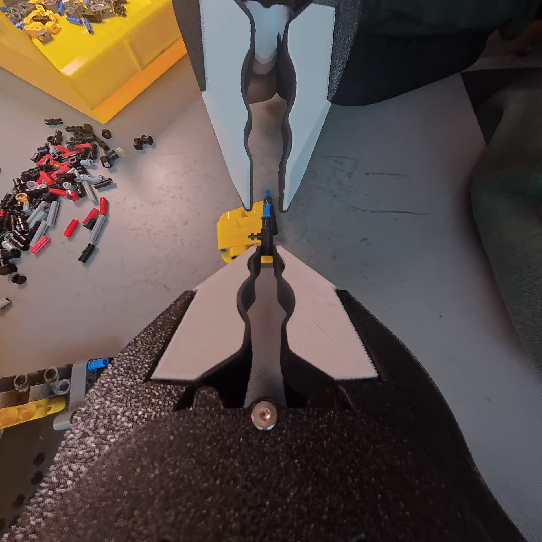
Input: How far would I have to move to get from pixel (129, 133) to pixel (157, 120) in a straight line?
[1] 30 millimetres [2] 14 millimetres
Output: 1
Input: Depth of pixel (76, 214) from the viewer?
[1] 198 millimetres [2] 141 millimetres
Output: 1
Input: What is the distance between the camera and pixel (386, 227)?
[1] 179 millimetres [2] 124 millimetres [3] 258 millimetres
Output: 1
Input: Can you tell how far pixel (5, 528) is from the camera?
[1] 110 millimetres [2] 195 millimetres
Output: 1
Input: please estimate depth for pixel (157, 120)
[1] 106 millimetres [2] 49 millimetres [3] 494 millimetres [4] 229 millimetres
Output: 4
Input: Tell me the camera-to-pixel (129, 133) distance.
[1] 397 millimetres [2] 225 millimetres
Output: 2
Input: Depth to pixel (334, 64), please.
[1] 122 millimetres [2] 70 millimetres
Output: 1
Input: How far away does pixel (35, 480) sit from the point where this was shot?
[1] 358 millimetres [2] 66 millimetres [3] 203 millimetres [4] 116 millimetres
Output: 4
